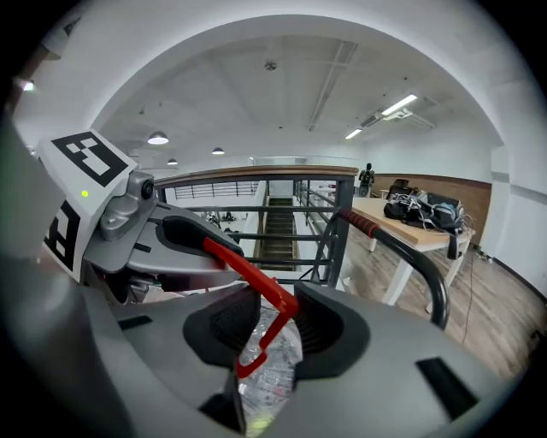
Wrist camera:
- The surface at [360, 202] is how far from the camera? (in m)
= 1.081
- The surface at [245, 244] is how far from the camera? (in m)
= 3.581
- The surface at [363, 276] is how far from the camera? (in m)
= 1.174
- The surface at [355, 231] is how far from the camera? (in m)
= 2.373
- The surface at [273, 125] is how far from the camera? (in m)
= 5.005
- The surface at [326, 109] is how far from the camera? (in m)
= 3.364
